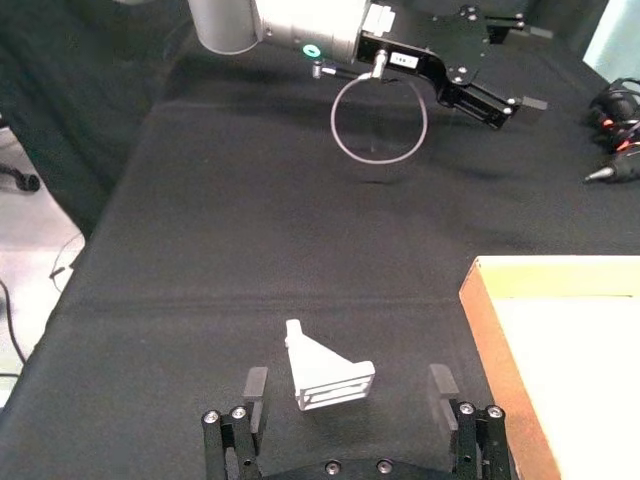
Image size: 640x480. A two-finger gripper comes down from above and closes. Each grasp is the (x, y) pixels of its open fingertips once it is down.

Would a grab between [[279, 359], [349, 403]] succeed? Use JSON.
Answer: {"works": false, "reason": "finger_hits_object"}

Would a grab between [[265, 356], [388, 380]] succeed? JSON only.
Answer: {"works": true}

